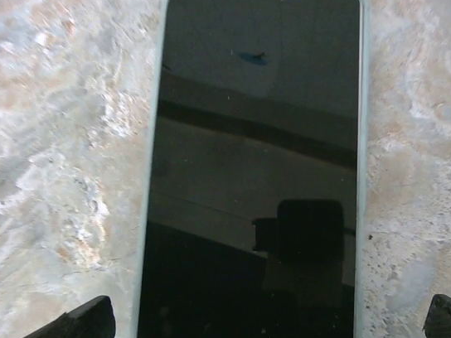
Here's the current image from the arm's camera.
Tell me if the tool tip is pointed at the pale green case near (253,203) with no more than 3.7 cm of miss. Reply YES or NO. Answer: YES
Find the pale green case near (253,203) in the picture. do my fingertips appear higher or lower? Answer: lower
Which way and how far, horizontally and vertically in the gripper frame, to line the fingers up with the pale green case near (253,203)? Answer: left 0.6 cm and up 2.3 cm
